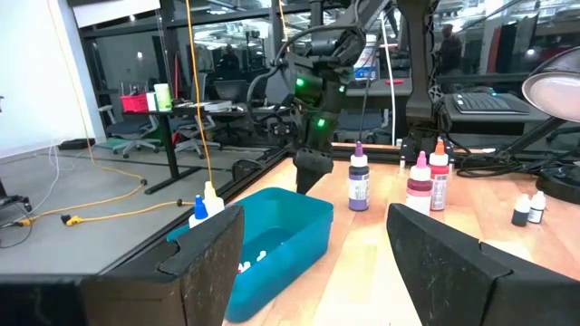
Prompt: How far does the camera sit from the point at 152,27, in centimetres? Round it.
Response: 398 centimetres

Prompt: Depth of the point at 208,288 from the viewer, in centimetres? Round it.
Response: 7 centimetres

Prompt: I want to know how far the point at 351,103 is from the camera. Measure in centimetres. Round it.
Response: 109 centimetres

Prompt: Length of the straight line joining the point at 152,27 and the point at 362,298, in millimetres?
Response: 4636 millimetres

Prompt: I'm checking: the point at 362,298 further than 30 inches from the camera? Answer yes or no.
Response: no

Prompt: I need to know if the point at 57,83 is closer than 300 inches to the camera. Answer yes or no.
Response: yes

